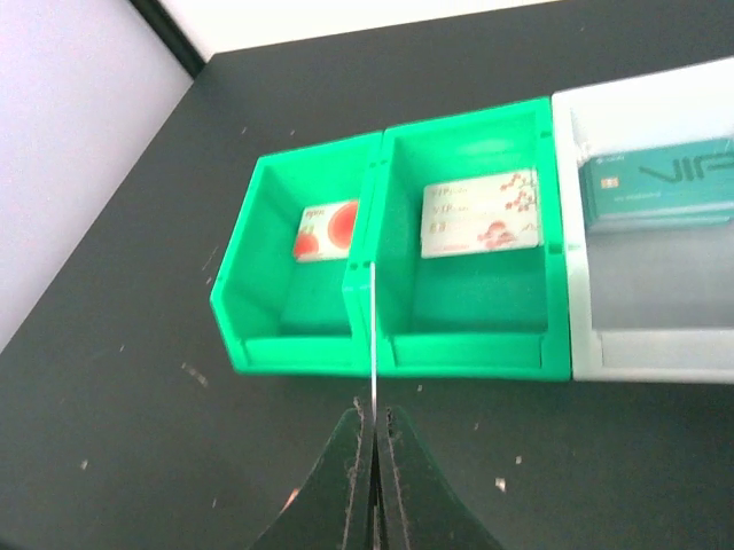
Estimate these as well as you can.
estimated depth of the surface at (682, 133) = 29.9 centimeters.
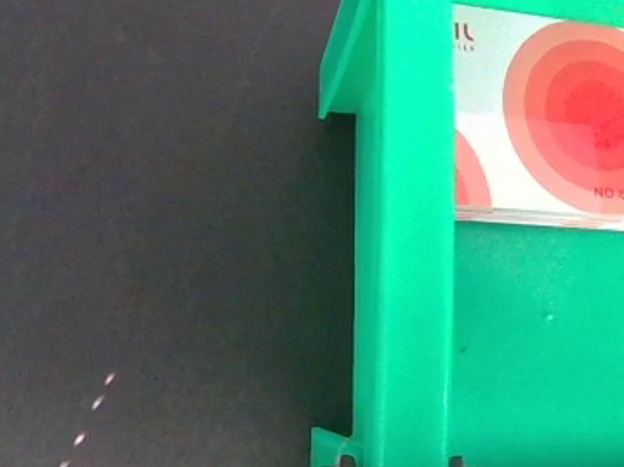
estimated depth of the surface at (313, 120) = 18.0 centimeters.
